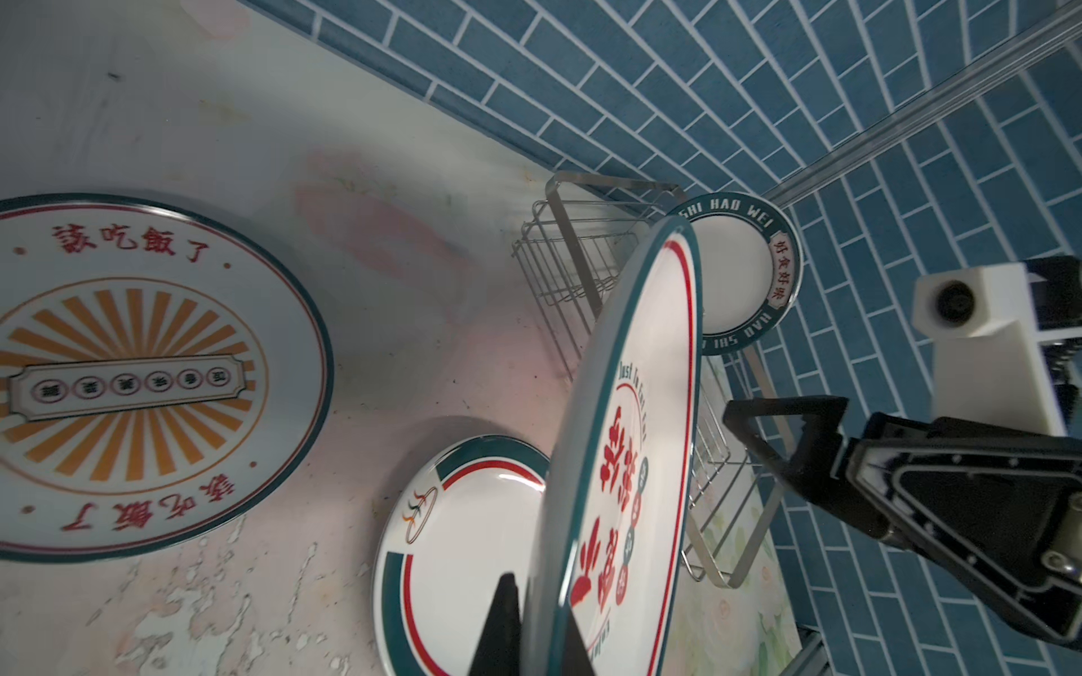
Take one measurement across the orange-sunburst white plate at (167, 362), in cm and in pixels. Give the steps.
Physical size ≈ 17.9 cm
Opposite edges: (166, 205), (166, 545)
Apparent size = 545 − 205 = 340 px
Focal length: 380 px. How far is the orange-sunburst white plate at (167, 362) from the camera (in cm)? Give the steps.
Depth = focal length × physical size / apparent size = 380 × 17.9 / 340 = 20.0 cm
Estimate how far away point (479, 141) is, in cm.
48.0
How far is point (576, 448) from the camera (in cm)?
7.4
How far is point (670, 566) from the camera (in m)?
0.215
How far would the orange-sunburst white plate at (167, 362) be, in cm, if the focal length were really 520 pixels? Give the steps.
Depth = focal length × physical size / apparent size = 520 × 17.9 / 340 = 27.4 cm
